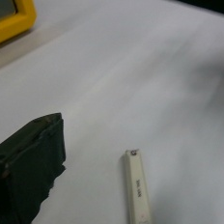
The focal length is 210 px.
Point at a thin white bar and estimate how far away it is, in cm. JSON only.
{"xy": [136, 190], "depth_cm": 14.7}
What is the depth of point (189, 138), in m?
0.195
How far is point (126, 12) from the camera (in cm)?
35.7
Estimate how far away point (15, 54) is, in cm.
25.4
